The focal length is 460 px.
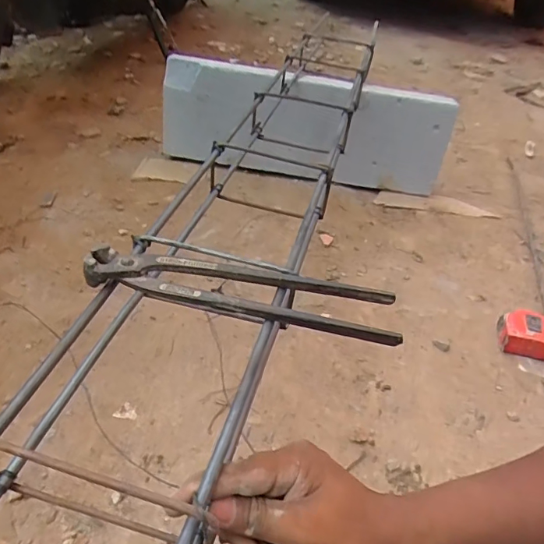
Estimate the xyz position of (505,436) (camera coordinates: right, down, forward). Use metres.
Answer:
(0.293, 0.207, 0.583)

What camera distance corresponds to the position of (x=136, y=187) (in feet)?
3.266

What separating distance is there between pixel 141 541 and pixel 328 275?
47.8cm

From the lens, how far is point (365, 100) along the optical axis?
0.913m

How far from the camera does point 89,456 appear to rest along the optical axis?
1.694 ft

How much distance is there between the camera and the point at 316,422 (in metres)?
0.577

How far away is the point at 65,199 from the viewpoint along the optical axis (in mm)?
906

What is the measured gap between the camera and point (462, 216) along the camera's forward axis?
1018 millimetres

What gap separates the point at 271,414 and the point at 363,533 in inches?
13.03

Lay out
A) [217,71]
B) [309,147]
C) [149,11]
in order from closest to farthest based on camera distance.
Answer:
1. [309,147]
2. [217,71]
3. [149,11]

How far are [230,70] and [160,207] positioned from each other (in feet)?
1.062

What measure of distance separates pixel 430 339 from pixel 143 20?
1917mm

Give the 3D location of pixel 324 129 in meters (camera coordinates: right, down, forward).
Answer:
(0.079, -0.215, 0.700)

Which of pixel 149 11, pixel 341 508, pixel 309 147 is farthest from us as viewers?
pixel 149 11

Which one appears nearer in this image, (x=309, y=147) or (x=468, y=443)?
(x=468, y=443)

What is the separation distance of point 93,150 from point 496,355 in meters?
0.959

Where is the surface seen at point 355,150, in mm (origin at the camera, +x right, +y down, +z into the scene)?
(177, -260, 987)

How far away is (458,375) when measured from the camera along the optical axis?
66.0cm

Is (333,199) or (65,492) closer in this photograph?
(65,492)

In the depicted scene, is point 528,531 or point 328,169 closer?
point 528,531

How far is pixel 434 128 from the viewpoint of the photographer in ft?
3.212

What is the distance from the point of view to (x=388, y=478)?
0.529 m

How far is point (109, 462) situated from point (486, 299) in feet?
2.102
